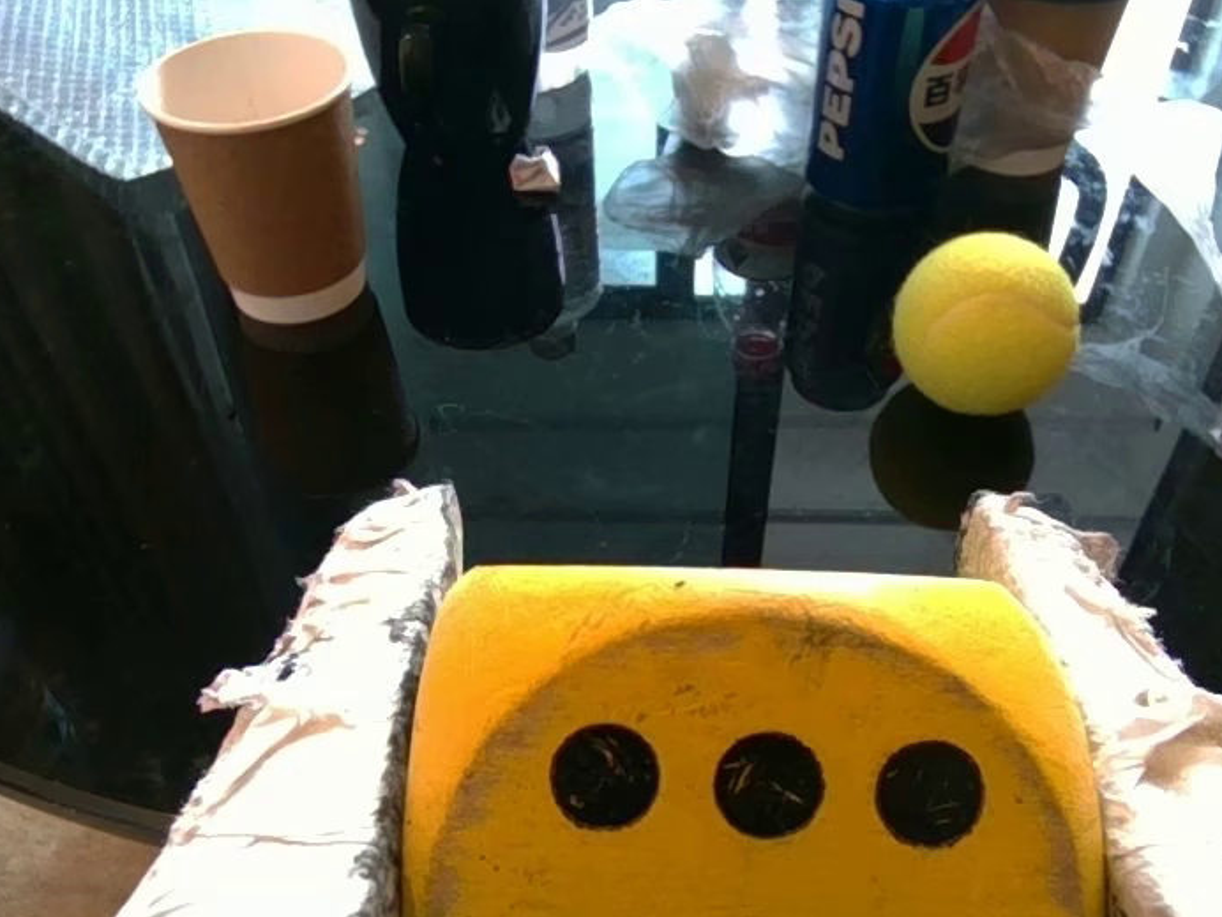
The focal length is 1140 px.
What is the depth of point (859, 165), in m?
0.506
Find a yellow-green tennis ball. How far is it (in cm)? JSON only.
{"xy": [986, 303], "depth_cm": 39.5}
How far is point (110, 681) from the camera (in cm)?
36.2
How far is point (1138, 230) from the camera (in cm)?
51.7
